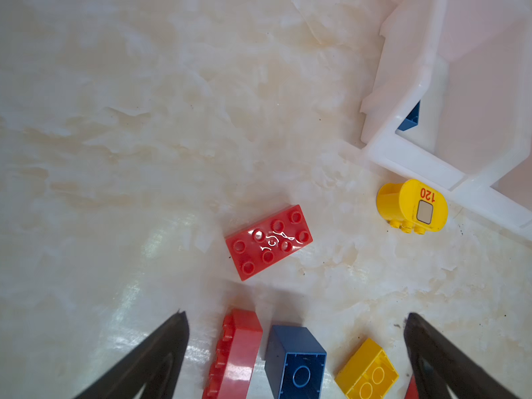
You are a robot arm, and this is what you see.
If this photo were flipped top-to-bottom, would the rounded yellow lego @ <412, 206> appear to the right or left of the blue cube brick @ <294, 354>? Right.
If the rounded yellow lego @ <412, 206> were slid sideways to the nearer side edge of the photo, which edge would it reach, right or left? Right.
